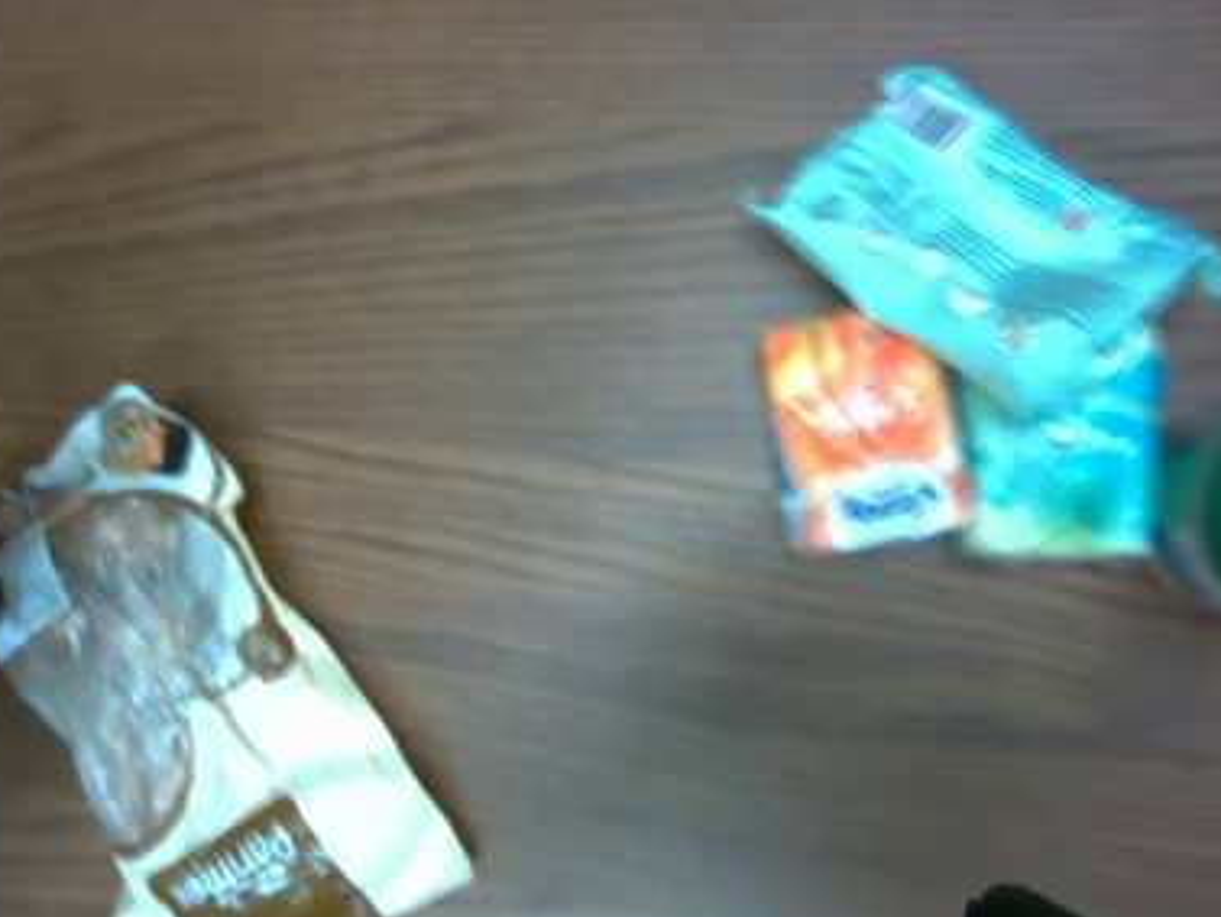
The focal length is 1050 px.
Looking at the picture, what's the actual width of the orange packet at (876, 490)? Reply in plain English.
Close to 5.3 centimeters.
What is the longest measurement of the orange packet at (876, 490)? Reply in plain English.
It's 7.4 centimeters long.
